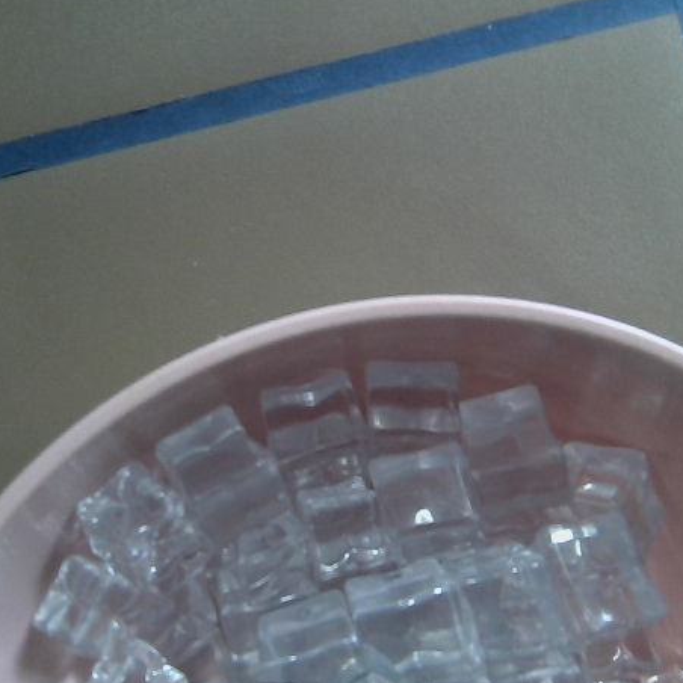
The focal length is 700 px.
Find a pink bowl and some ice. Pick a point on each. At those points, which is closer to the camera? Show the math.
Pink bowl: at (621, 386), depth ≈ 14.2 cm
Ice: at (315, 423), depth ≈ 17.0 cm
Depths: 14.2 < 17.0
Closer to the camera: pink bowl
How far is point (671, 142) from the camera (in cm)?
21.6
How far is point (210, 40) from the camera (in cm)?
20.8
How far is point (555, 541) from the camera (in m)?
0.167
